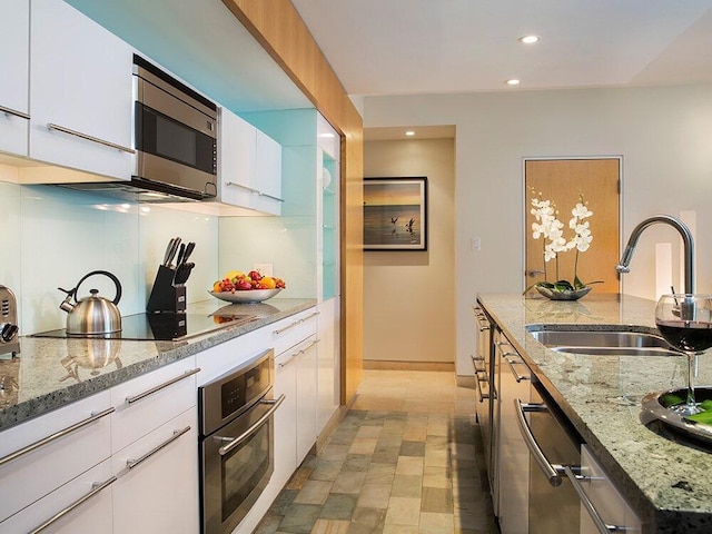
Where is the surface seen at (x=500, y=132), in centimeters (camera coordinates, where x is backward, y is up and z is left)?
(-495, 116, -125)

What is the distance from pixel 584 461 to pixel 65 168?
4.89 ft

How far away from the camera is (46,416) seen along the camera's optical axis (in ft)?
3.45

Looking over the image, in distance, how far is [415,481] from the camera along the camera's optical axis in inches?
114

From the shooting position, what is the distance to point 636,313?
2426 millimetres

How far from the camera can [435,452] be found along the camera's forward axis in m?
3.34

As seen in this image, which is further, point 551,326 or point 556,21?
point 556,21

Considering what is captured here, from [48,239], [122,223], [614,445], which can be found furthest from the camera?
[122,223]

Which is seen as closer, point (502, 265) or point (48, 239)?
point (48, 239)

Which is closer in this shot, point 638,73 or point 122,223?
point 122,223

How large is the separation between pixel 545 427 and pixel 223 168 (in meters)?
1.84

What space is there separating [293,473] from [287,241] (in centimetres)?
130

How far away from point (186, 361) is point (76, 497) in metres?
0.54

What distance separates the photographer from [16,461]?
0.97m

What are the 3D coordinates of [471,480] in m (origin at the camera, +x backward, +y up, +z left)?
(-2.91, -1.08, -0.59)

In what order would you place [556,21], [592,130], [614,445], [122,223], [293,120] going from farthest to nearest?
[592,130]
[293,120]
[556,21]
[122,223]
[614,445]

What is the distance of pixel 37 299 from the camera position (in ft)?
6.17

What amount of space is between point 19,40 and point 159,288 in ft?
4.20

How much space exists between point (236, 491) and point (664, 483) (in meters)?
1.65

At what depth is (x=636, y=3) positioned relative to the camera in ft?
8.73

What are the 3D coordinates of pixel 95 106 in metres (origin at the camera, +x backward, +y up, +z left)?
(-1.65, 0.46, 0.75)

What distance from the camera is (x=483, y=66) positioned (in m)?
3.56

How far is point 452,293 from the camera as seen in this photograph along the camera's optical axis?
5.57 m
